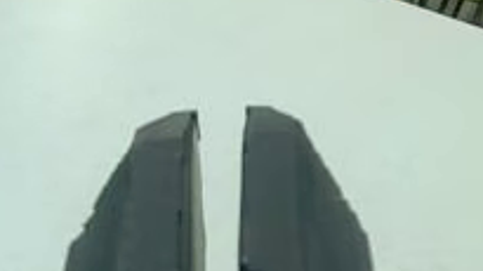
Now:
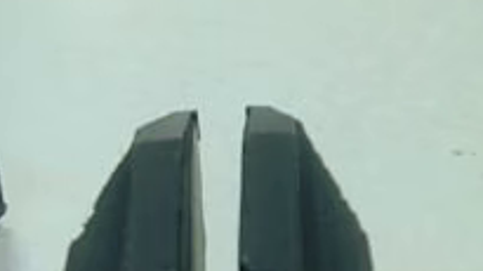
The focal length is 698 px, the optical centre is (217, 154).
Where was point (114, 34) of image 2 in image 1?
[68, 137]
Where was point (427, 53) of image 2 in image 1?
[353, 181]
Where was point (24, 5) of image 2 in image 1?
out of view
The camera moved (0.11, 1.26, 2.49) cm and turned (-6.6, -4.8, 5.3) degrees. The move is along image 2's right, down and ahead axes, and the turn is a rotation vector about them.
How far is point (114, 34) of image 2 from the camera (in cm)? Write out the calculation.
In image 1: (68, 137)
Lens distortion: small
With the camera's turn undone = (68, 137) rotated by (6.6, 4.8, -5.3) degrees = (123, 68)
Shift in y = 68 - 34 = 34 px
Pixels from centre = 68 - 154 = -86 px
Depth = (focal length × move down - pixels from centre × move ahead) / shift = (698 × 1.26 - (-86) × 2.49) / 34 = (879.48 - (-214.14)) / 34 = 1093.62 / 34 = 32.2 cm
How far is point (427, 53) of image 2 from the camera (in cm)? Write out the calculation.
In image 1: (353, 181)
Lens distortion: small
With the camera's turn undone = (353, 181) rotated by (6.6, 4.8, -5.3) degrees = (414, 85)
Shift in y = 85 - 53 = 32 px
Pixels from centre = 85 - 154 = -69 px
Depth = (focal length × move down - pixels from centre × move ahead) / shift = (698 × 1.26 - (-69) × 2.49) / 32 = (879.48 - (-171.81)) / 32 = 1051.29 / 32 = 32.9 cm
